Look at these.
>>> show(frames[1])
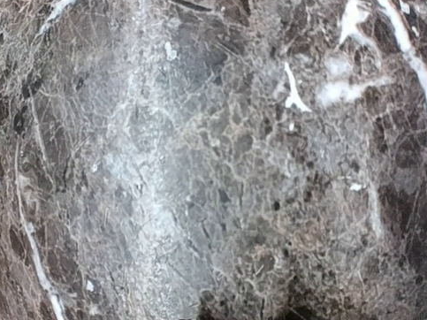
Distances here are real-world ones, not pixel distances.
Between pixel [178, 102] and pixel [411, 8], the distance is 9.4 cm.
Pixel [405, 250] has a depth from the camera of 8.5 cm.
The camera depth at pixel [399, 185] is 8.7 cm.
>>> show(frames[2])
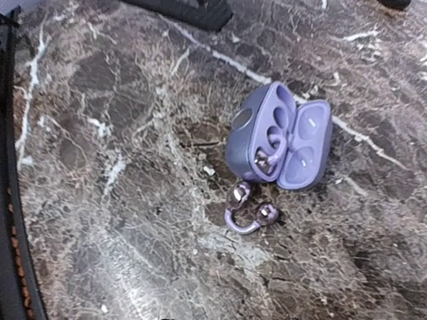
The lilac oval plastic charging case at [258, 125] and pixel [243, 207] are 4.7 cm apart.
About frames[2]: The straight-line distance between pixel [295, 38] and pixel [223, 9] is 11.3 cm.
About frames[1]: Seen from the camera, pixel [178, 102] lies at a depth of 10.3 cm.
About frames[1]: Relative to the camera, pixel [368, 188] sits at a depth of 8.9 cm.
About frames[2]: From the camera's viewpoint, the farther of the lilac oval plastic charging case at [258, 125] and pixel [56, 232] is pixel [56, 232].
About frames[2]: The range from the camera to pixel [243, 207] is 17.2 cm.
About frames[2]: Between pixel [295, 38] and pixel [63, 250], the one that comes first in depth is pixel [63, 250].
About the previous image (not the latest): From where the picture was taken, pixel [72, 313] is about 11.0 cm away.
